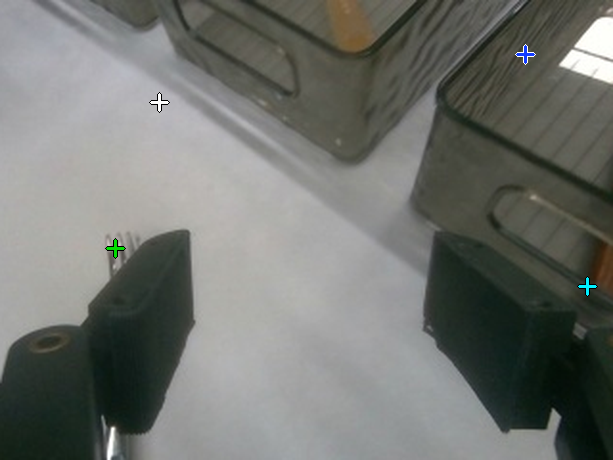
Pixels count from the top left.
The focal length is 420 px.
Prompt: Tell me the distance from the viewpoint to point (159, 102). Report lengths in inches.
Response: 9.8 inches

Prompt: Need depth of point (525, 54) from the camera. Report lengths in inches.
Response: 8.1 inches

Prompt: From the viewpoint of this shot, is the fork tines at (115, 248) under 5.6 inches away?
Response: no

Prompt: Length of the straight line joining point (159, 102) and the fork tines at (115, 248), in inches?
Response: 3.8 inches

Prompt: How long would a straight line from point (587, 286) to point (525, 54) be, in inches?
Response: 4.5 inches

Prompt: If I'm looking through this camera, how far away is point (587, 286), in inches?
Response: 6.2 inches

